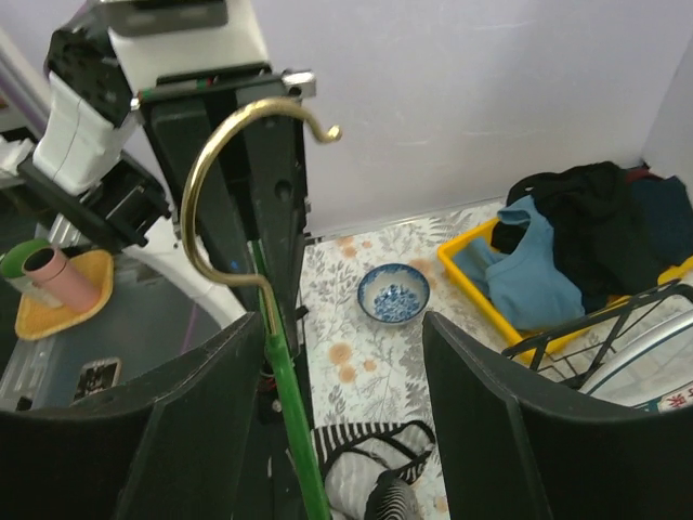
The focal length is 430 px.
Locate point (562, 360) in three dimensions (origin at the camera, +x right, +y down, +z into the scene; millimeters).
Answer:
(326, 144, 639)

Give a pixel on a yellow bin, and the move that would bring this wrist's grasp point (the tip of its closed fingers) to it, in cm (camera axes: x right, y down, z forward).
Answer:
(460, 270), offset (19.4, -1.0, 57.1)

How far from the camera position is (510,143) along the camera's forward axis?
0.83m

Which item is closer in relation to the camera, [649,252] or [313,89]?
[313,89]

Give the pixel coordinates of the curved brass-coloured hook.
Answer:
(188,210)

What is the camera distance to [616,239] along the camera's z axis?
605mm

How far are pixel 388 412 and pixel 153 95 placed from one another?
0.57 m

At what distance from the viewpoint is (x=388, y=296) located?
752mm

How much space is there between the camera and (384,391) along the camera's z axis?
0.66 metres

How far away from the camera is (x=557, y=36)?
67.5cm

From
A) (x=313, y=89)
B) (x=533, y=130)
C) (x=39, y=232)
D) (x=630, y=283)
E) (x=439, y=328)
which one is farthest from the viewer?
(x=39, y=232)

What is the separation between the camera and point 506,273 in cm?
65.2

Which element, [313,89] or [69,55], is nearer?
[313,89]

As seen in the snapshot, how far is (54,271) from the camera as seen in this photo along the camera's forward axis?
77.5 centimetres

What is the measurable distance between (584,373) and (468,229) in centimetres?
35.7

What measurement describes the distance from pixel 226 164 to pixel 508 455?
17.3 centimetres

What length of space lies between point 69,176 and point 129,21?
32.5cm

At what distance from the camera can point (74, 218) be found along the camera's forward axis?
45.0 centimetres

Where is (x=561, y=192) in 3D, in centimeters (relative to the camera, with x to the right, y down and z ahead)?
(33.9, -11.5, 66.9)
